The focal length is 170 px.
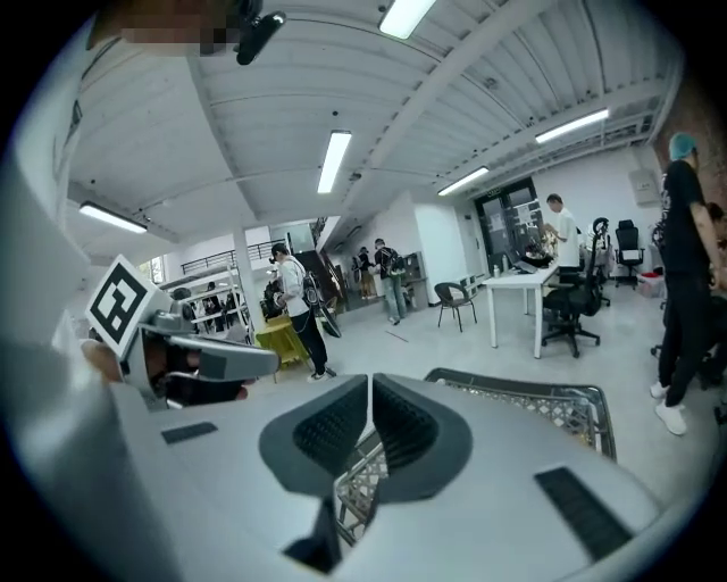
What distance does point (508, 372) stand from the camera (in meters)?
1.20

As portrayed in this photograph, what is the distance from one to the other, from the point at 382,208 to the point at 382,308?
270.8 centimetres

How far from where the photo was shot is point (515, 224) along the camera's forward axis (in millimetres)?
3655

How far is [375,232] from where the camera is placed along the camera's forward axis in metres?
5.04

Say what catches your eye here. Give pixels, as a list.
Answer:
- mesh table (546, 401)

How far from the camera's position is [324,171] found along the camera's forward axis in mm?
1856

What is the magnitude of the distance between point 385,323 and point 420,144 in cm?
328.0

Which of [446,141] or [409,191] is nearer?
[446,141]

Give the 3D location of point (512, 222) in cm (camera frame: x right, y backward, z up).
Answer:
(386.4, -369.1, 182.5)

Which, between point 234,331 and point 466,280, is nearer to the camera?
point 234,331

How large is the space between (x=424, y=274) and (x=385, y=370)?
98.70 inches

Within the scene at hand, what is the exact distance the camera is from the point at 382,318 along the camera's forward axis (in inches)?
150.86

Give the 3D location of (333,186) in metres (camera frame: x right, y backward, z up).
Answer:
(-0.707, -3.001, 1.983)

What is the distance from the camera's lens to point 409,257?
403.1 centimetres

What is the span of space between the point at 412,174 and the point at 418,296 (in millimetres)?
2569

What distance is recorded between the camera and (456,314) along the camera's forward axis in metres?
2.94

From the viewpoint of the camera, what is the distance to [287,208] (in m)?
3.34
